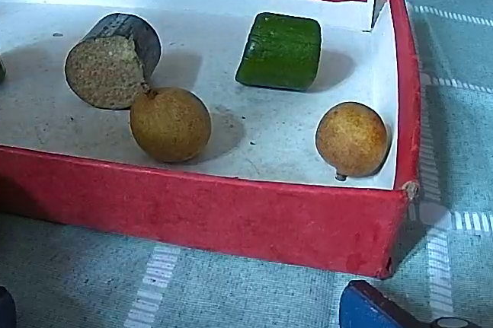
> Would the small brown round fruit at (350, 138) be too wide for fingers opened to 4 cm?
No.
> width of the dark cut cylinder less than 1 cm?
No.
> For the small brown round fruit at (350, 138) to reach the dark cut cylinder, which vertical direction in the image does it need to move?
Up.
